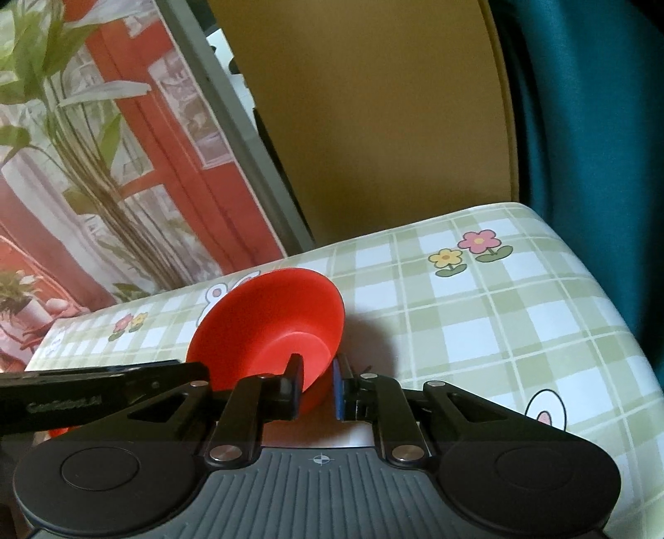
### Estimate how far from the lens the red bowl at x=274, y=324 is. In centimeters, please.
The depth is 23 centimeters.

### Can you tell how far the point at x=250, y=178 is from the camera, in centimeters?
Depth: 34 centimeters.

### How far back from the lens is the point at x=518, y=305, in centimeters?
Looks like 19 centimeters.

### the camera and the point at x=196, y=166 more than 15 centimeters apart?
Yes.

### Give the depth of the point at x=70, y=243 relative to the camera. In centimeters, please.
Maybe 42 centimeters.

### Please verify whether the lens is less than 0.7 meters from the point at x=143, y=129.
Yes.

